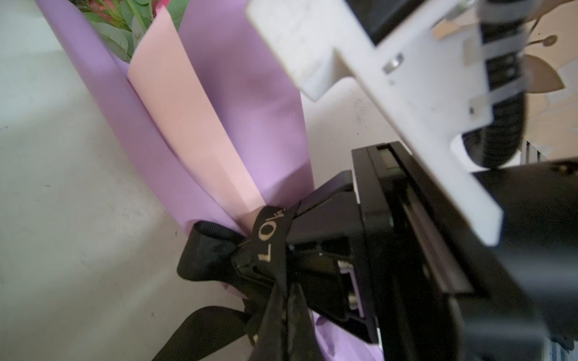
Can you tell how far the surface at x=97, y=174 is from the camera, in m? 0.162
Which is nearer to the camera, would you say: the surface at x=411, y=208 or the surface at x=75, y=251? surface at x=411, y=208
Can you tell how far the surface at x=145, y=304 is from the camera, in m? 0.141
Please tell me the depth of the surface at x=215, y=237 as seen from the camera. (Unit: m) 0.101
which one is more distant the surface at x=188, y=116 or the surface at x=134, y=202 surface at x=134, y=202
what is distance between the surface at x=97, y=174 and the surface at x=188, y=116
(Unit: m) 0.126
